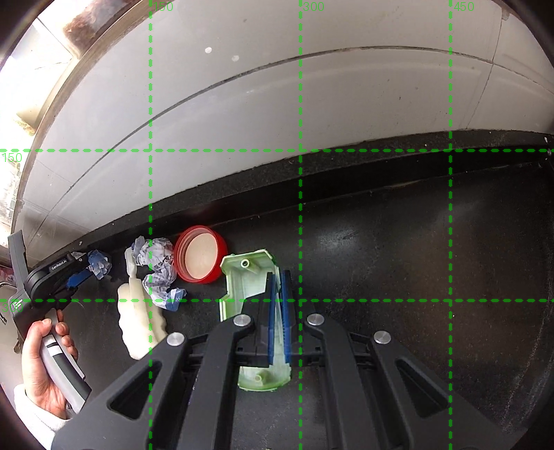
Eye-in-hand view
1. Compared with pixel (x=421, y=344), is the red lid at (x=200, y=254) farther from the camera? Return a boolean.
true
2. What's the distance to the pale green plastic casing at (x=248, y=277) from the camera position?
12.8 cm
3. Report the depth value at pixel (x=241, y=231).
16.9 cm
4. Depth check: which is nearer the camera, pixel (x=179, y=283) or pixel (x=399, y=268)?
pixel (x=399, y=268)
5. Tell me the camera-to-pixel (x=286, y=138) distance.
12.5 cm
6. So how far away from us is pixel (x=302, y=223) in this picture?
15.7 cm
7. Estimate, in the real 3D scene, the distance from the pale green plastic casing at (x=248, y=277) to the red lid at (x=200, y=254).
6.5 cm
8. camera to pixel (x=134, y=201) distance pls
16.3 cm
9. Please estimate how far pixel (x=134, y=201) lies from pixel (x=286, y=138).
14.6 cm
